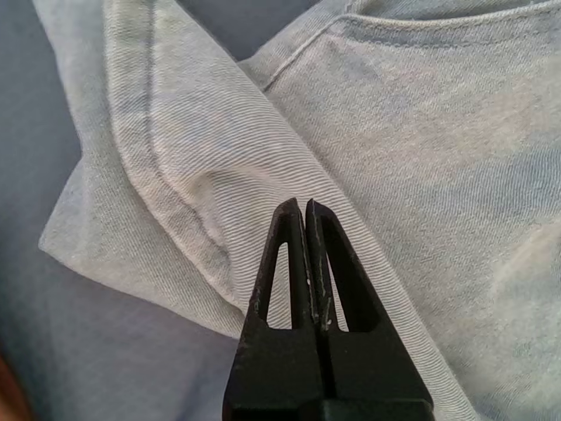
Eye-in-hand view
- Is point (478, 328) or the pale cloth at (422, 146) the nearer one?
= pale cloth at (422, 146)
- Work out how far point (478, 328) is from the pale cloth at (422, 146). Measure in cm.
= 10.0
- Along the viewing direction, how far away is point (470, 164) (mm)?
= 163
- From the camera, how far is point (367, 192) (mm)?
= 163
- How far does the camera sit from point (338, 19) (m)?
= 0.166
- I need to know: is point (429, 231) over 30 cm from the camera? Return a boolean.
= False
